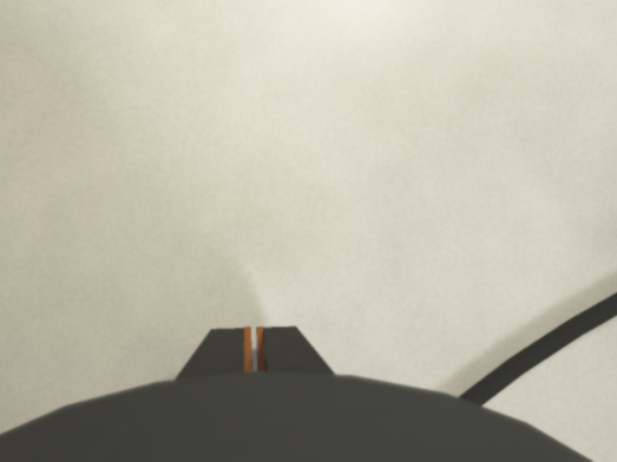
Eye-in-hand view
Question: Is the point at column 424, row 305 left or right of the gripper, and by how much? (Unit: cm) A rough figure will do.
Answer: 4cm to the right

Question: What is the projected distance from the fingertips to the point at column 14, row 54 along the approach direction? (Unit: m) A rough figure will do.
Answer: 0.03m

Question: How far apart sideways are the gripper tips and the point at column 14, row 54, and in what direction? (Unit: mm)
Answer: 50mm to the left

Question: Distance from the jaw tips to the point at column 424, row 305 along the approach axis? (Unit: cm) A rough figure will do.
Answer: 1cm

